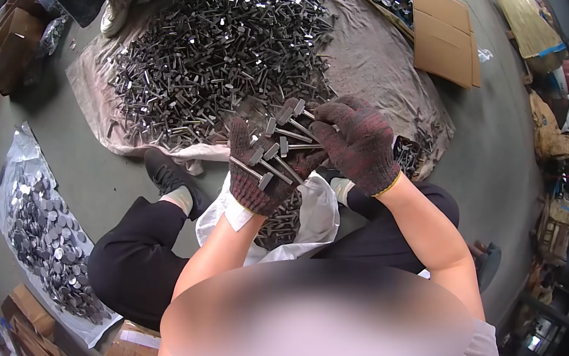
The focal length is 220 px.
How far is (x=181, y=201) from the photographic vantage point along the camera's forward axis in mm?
491

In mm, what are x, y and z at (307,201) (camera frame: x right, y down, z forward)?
(47, 48, 451)

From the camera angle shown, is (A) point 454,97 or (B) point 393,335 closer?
(B) point 393,335

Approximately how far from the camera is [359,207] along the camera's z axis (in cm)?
51.1

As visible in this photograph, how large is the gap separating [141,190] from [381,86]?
0.897 meters

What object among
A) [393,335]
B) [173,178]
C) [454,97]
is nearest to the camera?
[393,335]

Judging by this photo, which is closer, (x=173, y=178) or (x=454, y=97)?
(x=173, y=178)

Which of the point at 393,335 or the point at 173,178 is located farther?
the point at 173,178

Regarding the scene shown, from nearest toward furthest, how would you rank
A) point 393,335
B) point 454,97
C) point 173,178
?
point 393,335 → point 173,178 → point 454,97

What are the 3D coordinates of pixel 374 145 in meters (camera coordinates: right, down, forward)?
(0.097, -0.035, 0.228)

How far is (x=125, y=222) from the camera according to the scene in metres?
0.317

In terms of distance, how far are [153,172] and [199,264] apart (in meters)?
0.389

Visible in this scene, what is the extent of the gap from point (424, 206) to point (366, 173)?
10.0 centimetres

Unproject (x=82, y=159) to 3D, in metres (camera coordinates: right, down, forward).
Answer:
(-0.686, -0.068, 0.528)

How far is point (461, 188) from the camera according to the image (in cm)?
80.8

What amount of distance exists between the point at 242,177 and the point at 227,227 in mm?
71

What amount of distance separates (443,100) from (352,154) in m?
0.871

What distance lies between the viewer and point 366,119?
0.749ft

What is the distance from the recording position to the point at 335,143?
0.256 m

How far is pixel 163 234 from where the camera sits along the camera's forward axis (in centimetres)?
35.6

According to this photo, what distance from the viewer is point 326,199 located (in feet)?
1.349

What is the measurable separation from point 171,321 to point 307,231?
331 millimetres

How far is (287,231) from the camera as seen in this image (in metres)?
0.574
